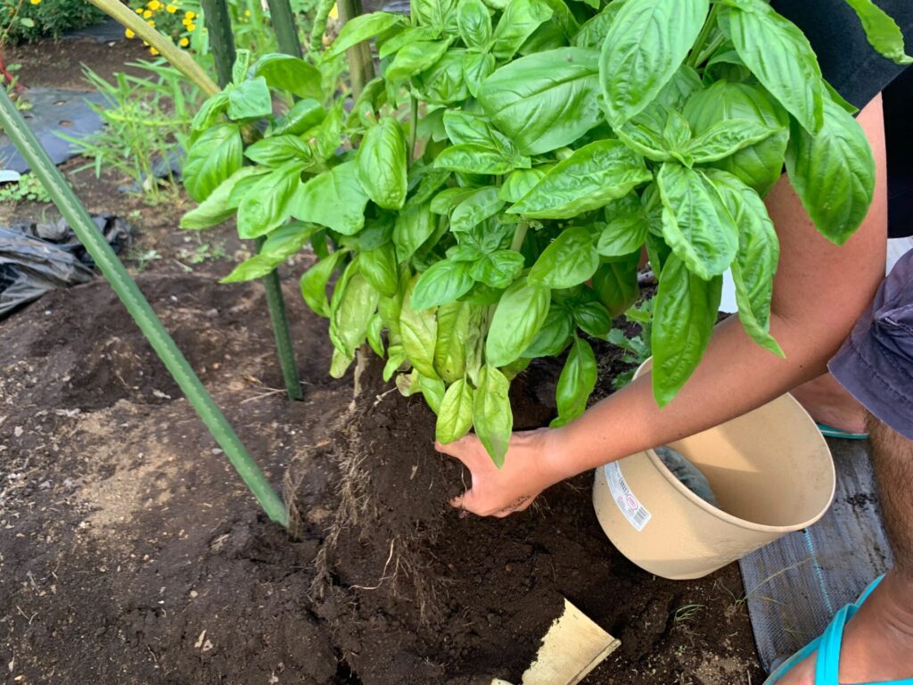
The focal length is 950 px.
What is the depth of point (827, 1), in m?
0.565
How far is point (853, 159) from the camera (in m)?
0.509
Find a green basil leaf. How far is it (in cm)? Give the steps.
Pixel: (752, 258)
Edges: (735, 177), (768, 349)
Apparent span = sqrt((768 - 735)**2 + (349 - 177)**2) = 175 px
Physical span ~ 9.4 cm
Depth = focal length * physical span / apparent span = 950 * 9.4 / 175 = 51.0 cm
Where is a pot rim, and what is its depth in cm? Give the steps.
Pixel: (725, 515)
Edges: (619, 459), (833, 501)
Apparent span = sqrt((833 - 619)**2 + (501 - 459)**2) = 218 px
Physical span ~ 17.5 cm
Depth = focal length * physical span / apparent span = 950 * 17.5 / 218 = 76.3 cm
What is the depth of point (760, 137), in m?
0.497
